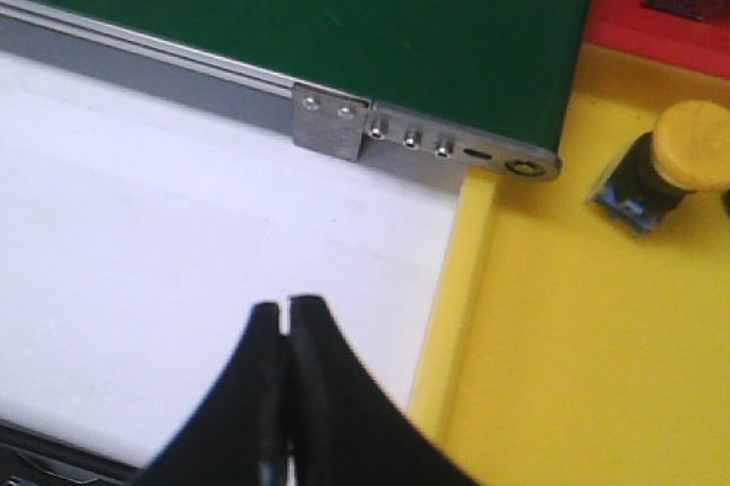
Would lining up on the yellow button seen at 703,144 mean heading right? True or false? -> true
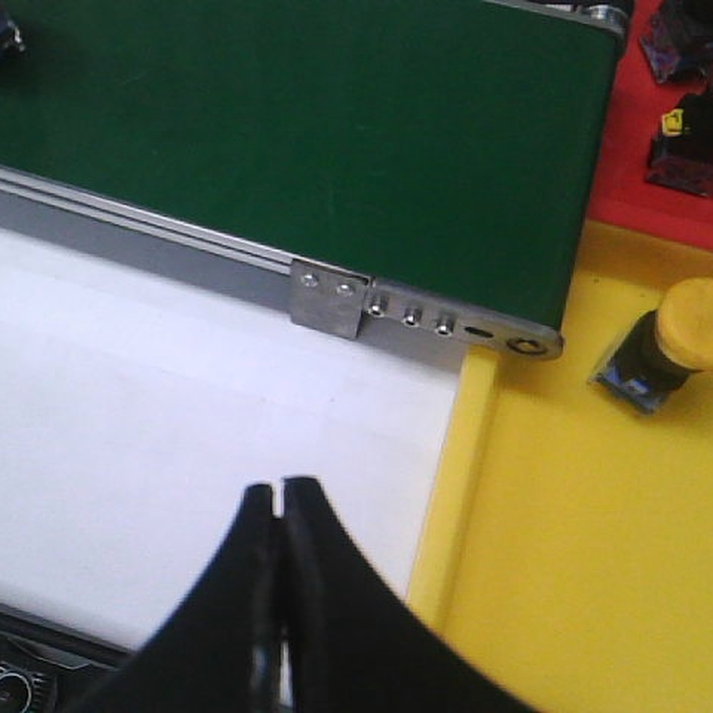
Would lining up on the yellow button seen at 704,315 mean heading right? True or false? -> true
